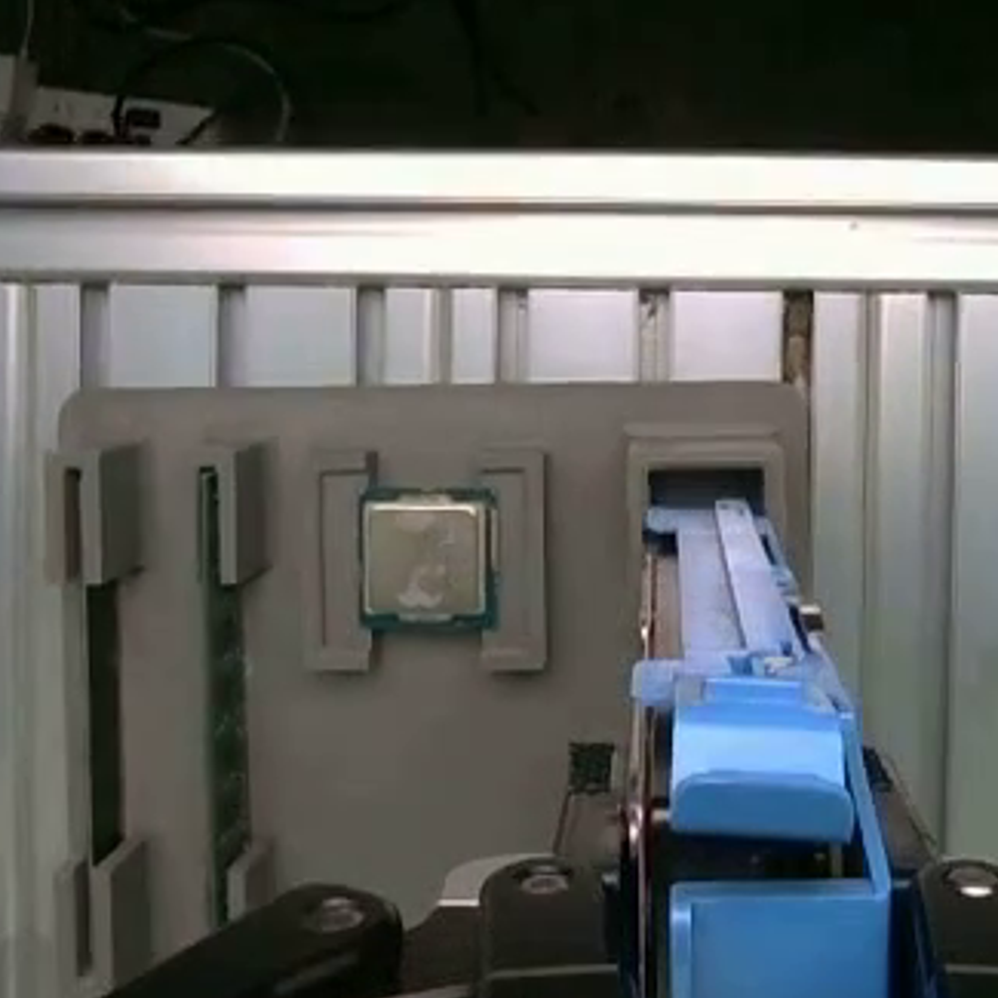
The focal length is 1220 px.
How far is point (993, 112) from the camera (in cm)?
116.0
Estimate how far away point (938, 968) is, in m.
0.096
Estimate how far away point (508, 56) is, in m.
1.160
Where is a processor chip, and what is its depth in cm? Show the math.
Pixel: (425, 541)
Opposite edges: (428, 492), (428, 627)
Span in pixels = 627 − 492 = 135 px
Actual span ≈ 3.6 cm
Depth = focal length × actual span / span in pixels = 1220 × 3.6 / 135 = 32.5 cm
